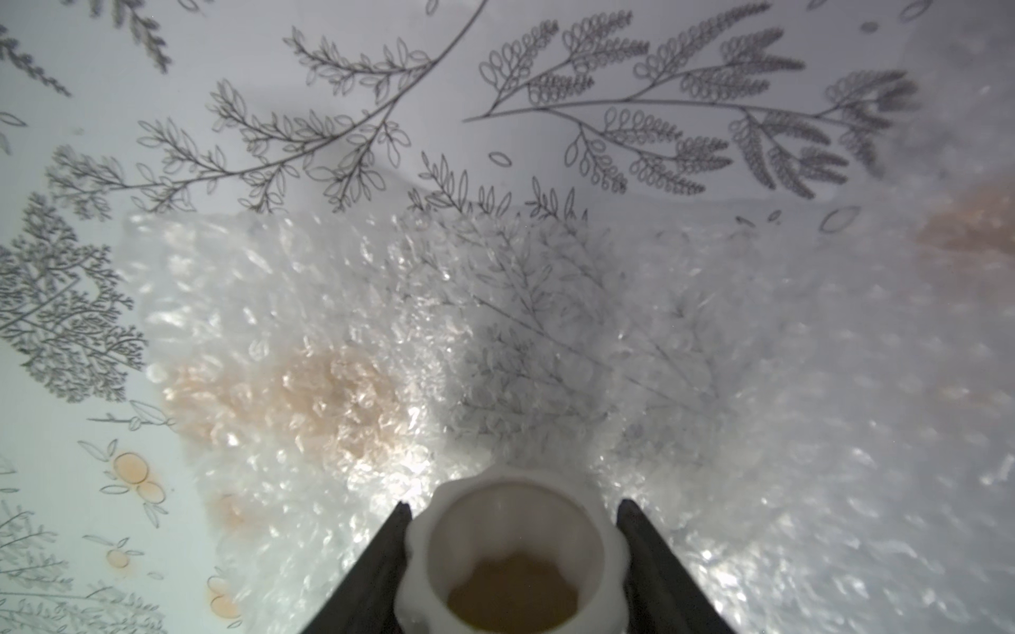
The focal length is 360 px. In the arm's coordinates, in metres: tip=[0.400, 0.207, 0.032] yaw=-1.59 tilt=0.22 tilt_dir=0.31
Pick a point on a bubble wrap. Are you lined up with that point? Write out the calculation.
Bubble wrap: at (766, 379)
Spot straight below the gripper: (518, 477)
Offset right in the picture ≈ 0.068 m
Offset up in the picture ≈ 0.033 m
Picture right, in the arm's axes = (cos(yaw), sin(yaw)) = (cos(-1.59), sin(-1.59)) = (-0.019, -1.000)
Picture up, in the arm's axes = (-sin(yaw), cos(yaw)) = (1.000, -0.019)
Move = offset right × picture right + offset up × picture up = 0.068 × (-0.019, -1.000) + 0.033 × (1.000, -0.019) = (0.032, -0.069) m
Target = tip + move = (0.400, 0.207) + (0.032, -0.069) = (0.432, 0.138) m
Distance to move = √(0.032² + (-0.069)²) = 0.076 m
Lined up (within 0.02 m)? 0.076 ≥ 0.02, so no
